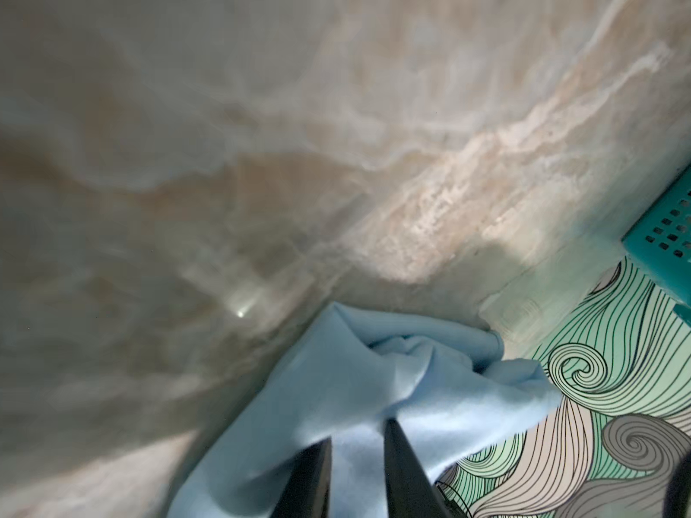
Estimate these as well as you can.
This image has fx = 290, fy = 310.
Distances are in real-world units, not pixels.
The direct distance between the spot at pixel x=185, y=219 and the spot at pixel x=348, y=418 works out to 59 mm.
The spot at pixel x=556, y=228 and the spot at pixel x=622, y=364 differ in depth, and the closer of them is the spot at pixel x=556, y=228.
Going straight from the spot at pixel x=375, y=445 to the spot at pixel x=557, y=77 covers 109 mm.
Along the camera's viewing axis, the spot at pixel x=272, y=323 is 65 mm out.
